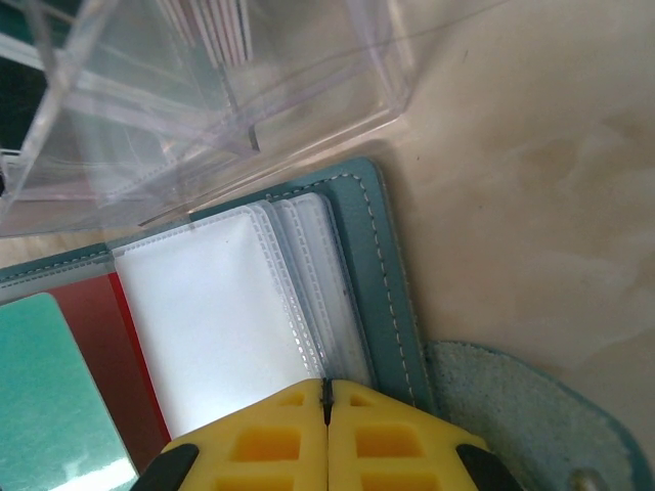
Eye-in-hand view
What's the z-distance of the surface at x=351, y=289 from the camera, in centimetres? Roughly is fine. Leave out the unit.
9
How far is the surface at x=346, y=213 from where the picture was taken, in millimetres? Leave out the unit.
86
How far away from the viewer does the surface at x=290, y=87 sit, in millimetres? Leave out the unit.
90
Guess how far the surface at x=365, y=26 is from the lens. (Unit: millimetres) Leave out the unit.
78
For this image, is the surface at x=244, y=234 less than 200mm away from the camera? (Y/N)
Y
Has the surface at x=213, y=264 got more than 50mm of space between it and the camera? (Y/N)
Y
